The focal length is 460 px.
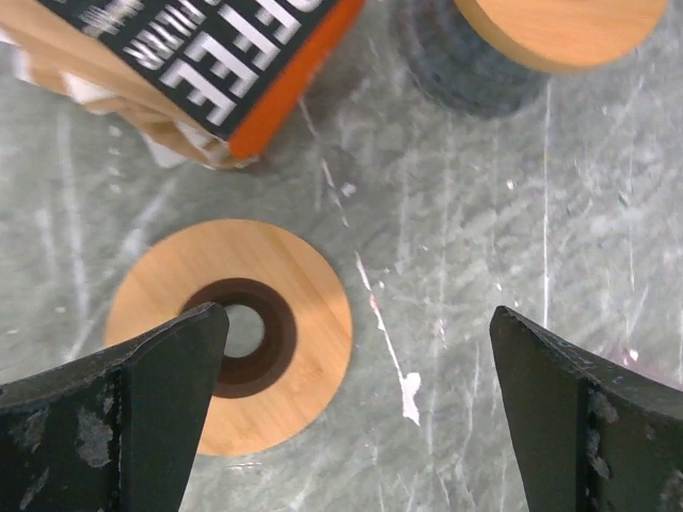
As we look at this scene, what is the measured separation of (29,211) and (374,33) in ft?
0.70

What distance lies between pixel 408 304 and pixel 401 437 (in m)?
0.08

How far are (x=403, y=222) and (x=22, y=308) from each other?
20.8 centimetres

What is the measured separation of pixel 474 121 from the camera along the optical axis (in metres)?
0.30

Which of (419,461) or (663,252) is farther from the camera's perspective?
(663,252)

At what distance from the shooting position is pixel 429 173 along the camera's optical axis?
0.29 m

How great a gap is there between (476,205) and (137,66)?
0.670 ft

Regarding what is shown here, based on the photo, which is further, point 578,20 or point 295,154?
point 295,154

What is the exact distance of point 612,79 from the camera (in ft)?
1.05

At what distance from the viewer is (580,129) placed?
31.5 cm

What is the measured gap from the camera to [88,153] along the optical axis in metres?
0.25

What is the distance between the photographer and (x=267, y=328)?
0.26 m

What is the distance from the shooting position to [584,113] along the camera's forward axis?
0.32 m

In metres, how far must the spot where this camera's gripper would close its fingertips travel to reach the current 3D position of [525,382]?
0.06

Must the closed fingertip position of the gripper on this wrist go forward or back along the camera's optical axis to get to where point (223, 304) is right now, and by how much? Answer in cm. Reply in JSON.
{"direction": "forward", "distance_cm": 10.2}

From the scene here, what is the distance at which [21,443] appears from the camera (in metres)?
0.07

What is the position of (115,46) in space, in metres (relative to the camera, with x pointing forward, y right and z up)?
(0.194, -0.091, 0.085)

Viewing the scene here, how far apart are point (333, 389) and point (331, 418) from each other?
35 millimetres

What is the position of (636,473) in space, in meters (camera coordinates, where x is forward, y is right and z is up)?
(0.063, 0.043, -0.032)

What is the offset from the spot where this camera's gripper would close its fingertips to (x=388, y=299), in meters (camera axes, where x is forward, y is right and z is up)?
(0.133, 0.024, -0.008)

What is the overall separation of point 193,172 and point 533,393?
0.695ft

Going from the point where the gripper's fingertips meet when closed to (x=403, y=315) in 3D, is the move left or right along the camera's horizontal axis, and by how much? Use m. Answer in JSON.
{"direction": "right", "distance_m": 0.034}

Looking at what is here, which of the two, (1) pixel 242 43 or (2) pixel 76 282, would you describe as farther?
(2) pixel 76 282

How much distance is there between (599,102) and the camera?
319 mm

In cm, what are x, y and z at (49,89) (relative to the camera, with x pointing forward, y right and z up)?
(22.5, -13.6, 7.8)

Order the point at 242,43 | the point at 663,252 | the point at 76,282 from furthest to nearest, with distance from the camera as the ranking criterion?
the point at 663,252 → the point at 76,282 → the point at 242,43

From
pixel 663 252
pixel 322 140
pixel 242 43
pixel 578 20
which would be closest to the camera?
pixel 578 20
